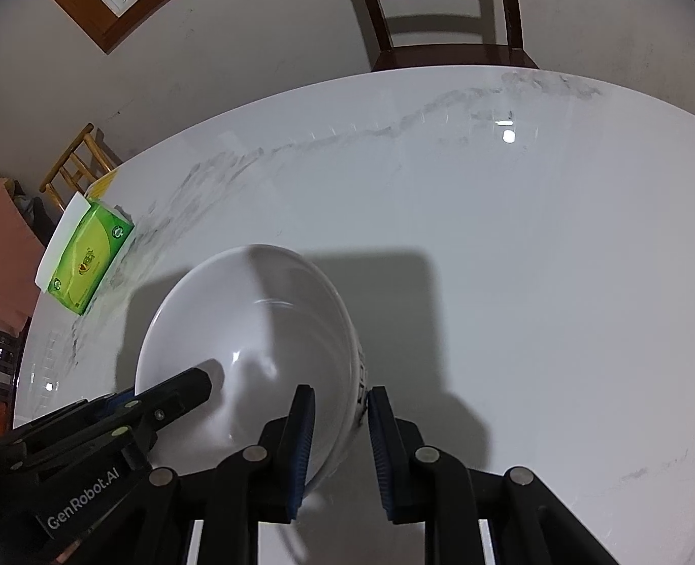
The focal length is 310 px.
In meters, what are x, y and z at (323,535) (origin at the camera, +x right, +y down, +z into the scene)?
(-0.012, 0.129, 0.121)

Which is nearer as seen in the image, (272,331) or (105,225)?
(272,331)

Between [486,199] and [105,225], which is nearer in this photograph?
[486,199]

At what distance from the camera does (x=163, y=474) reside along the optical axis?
0.191 ft

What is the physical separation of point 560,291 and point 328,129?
22.4 centimetres

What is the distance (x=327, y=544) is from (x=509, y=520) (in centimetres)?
11.5

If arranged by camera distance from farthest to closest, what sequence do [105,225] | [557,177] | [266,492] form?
1. [105,225]
2. [557,177]
3. [266,492]

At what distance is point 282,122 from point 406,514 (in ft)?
1.092

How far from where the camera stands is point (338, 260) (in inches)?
7.48

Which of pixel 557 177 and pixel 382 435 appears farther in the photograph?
pixel 557 177

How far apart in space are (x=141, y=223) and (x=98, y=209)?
2.38 inches

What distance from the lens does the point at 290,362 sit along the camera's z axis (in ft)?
0.532

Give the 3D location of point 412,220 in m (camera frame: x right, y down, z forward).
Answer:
(0.040, -0.039, 0.186)

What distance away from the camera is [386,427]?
8.8 cm

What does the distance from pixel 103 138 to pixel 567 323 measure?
1622mm

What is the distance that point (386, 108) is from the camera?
24.7cm

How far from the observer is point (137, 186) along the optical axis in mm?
371

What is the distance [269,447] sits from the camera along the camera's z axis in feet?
0.253

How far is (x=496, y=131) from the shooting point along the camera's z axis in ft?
0.651

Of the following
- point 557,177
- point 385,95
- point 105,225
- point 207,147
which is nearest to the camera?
point 557,177

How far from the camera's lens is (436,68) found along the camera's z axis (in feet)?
0.851

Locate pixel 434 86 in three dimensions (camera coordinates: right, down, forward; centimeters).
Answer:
(8.2, -18.6, 24.4)

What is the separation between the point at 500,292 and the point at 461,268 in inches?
0.99
